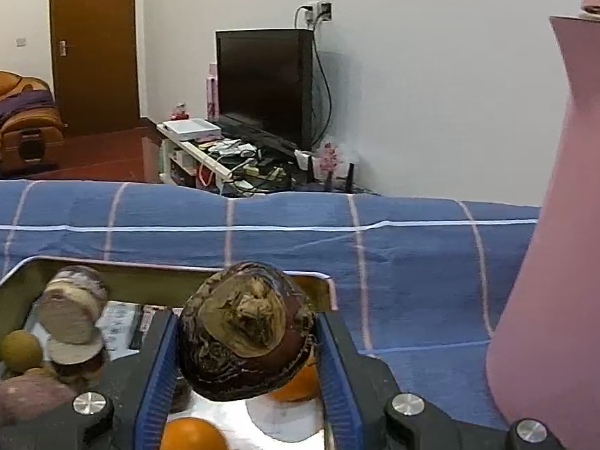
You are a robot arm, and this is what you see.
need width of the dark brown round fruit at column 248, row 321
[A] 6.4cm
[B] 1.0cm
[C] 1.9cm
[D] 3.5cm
D
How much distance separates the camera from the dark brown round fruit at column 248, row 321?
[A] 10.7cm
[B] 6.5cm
A
